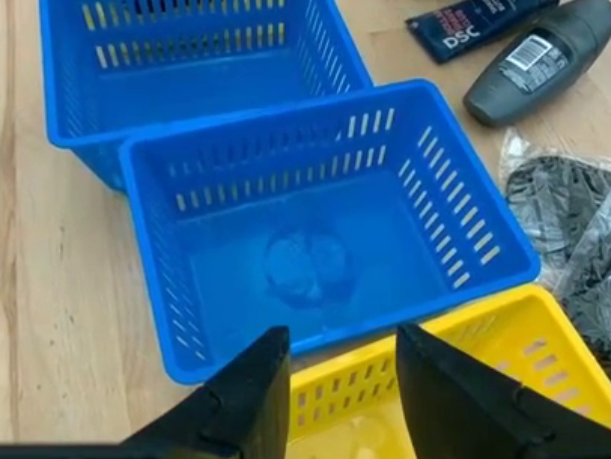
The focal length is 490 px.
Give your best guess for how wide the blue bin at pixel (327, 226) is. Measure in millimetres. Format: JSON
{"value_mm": 151}
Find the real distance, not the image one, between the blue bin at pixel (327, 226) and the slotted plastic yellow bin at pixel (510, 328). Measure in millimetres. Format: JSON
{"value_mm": 105}
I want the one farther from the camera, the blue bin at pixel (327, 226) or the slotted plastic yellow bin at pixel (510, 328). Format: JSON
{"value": "blue bin"}
